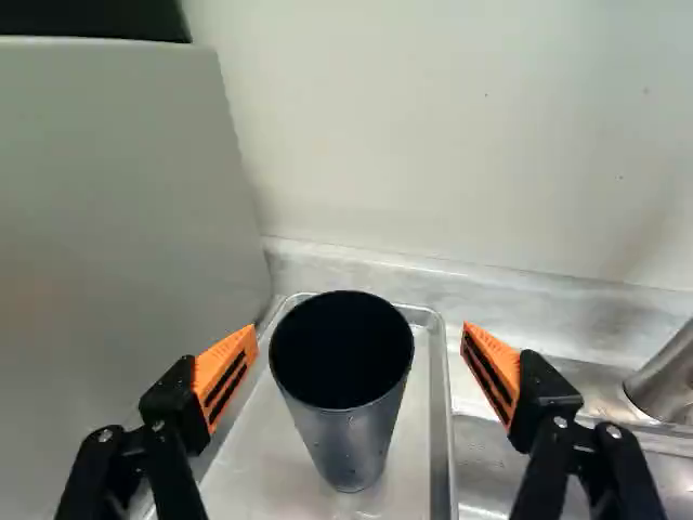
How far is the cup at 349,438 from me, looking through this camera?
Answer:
approx. 142 millimeters
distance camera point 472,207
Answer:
approx. 314 millimeters
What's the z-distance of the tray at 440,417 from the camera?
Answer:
approx. 264 millimeters
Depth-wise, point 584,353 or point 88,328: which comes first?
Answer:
point 88,328
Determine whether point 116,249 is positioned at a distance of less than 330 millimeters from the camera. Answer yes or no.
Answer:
yes
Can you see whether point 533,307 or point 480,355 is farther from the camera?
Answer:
point 533,307
